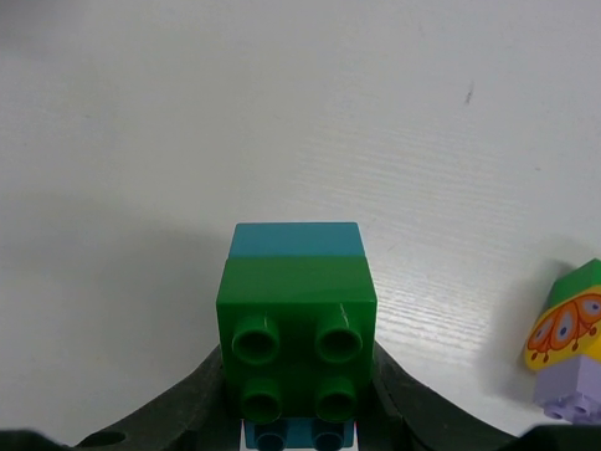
[request] Would swinging the camera left bring the purple lego at (579, 390) closer to the middle of the image?
[reply] no
[request] Which way would a fan aimed from the purple lego at (579, 390) at the green brick at (297, 316) push the air, left or right as seen by the camera?
[reply] left
